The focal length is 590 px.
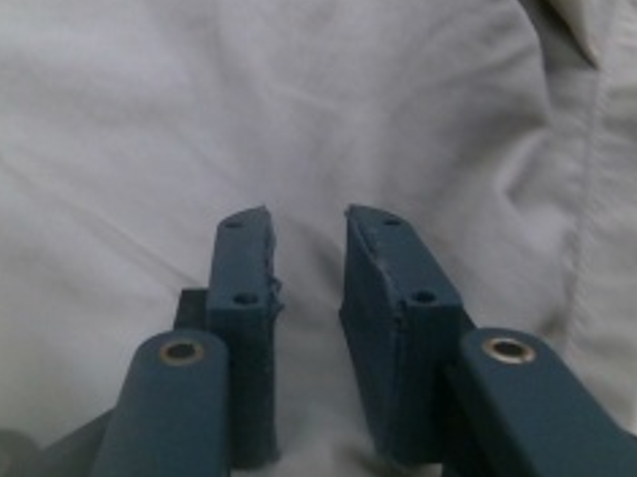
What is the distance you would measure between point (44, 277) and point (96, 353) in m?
0.024

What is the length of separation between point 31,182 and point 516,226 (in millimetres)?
107

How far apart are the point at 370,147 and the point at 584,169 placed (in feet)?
0.138

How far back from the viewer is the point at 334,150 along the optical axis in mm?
131

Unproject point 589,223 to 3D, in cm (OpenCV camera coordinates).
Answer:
(4.9, -0.3, 11.3)

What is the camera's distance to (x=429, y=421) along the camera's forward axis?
80 millimetres

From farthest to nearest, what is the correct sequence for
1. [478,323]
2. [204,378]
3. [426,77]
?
1. [426,77]
2. [478,323]
3. [204,378]

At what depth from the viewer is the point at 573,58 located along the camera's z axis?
0.138 metres

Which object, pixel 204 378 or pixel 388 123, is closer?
pixel 204 378

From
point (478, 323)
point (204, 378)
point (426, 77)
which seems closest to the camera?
point (204, 378)

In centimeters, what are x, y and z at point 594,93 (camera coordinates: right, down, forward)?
(5.8, -3.1, 13.1)

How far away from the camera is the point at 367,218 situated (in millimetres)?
100

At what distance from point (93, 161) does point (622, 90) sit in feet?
0.390

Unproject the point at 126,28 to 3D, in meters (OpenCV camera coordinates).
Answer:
(-0.053, -0.058, 0.155)

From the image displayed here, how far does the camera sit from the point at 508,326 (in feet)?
0.334

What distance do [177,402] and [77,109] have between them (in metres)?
0.107

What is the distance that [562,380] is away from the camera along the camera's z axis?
6.9 centimetres

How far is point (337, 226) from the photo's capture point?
0.121 metres

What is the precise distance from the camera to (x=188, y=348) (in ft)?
0.233

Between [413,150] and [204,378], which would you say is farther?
[413,150]

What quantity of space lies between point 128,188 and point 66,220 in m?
0.016

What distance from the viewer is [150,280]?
11.9 centimetres

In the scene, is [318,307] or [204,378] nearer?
[204,378]
